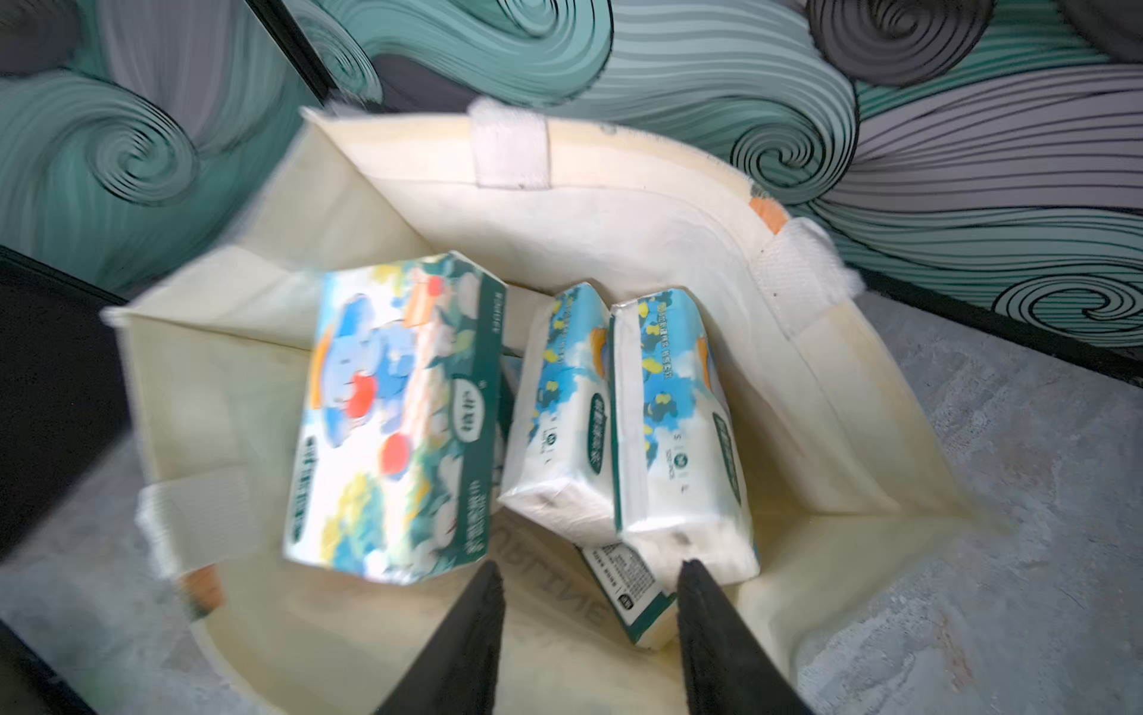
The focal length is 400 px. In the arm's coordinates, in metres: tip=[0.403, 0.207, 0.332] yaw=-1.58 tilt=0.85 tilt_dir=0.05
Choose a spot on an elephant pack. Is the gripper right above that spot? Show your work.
Elephant pack: at (396, 416)
Where the gripper would land: (600, 550)
Gap right in the picture ~ -0.091 m
Gap up in the picture ~ 0.055 m
Picture right, in the arm's axes = (cos(yaw), sin(yaw)) = (cos(-1.58), sin(-1.58)) = (-0.009, -1.000)
Picture up, in the arm's axes = (-sin(yaw), cos(yaw)) = (1.000, -0.009)
Move = gap right * picture right + gap up * picture up = -0.091 * (-0.009, -1.000) + 0.055 * (1.000, -0.009) = (0.056, 0.091) m
New position = tip + move = (0.403, 0.207) + (0.056, 0.091) = (0.459, 0.298) m
Distance to move = sqrt(0.056**2 + 0.091**2) = 0.107 m
Lined up (within 0.02 m)? 0.107 >= 0.02, so no
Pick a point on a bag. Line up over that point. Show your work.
Bag: at (619, 191)
Where the gripper would land: (600, 550)
Gap right in the picture ~ 0.014 m
Gap up in the picture ~ 0.162 m
Picture right, in the arm's axes = (cos(yaw), sin(yaw)) = (cos(-1.58), sin(-1.58)) = (-0.009, -1.000)
Picture up, in the arm's axes = (-sin(yaw), cos(yaw)) = (1.000, -0.009)
Move = gap right * picture right + gap up * picture up = 0.014 * (-0.009, -1.000) + 0.162 * (1.000, -0.009) = (0.162, -0.015) m
New position = tip + move = (0.403, 0.207) + (0.162, -0.015) = (0.565, 0.192) m
Distance to move = sqrt(0.162**2 + (-0.015)**2) = 0.163 m
Lined up before the move (within 0.02 m)? 0.163 >= 0.02, so no
